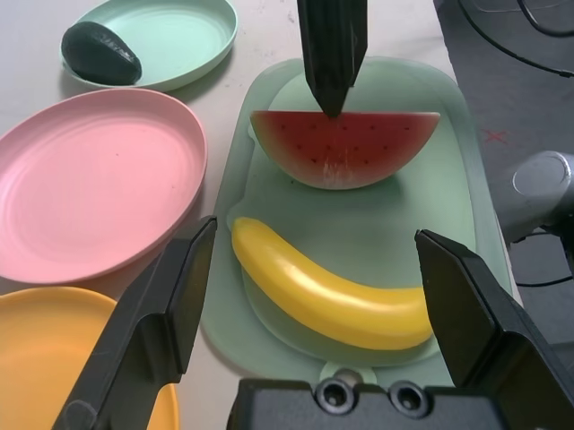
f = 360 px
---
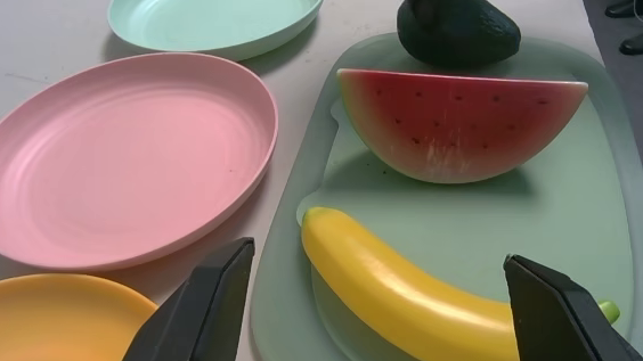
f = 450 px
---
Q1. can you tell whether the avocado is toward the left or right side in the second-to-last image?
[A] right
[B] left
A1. [B]

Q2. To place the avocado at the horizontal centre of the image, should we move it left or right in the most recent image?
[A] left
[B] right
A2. [A]

